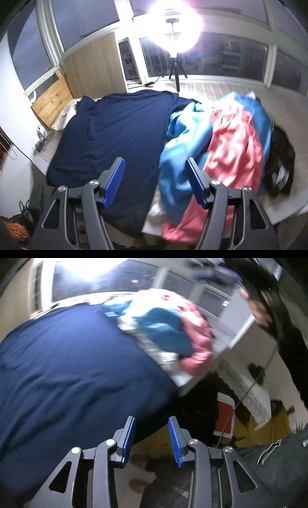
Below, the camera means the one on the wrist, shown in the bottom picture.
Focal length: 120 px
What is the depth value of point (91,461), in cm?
about 6.0 centimetres
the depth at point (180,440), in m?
about 0.079 metres
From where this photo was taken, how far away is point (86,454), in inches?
about 2.5 inches
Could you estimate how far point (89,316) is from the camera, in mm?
about 300 millimetres
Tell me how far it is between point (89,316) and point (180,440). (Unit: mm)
about 424 millimetres
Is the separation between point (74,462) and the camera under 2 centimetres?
no
